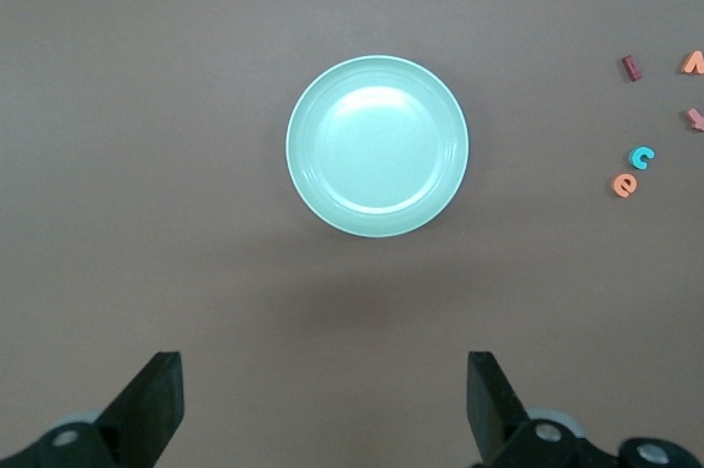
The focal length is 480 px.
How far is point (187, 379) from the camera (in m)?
0.583
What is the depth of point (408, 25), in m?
0.531
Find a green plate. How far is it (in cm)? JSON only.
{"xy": [375, 136], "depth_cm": 53.9}
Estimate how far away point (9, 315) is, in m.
0.578
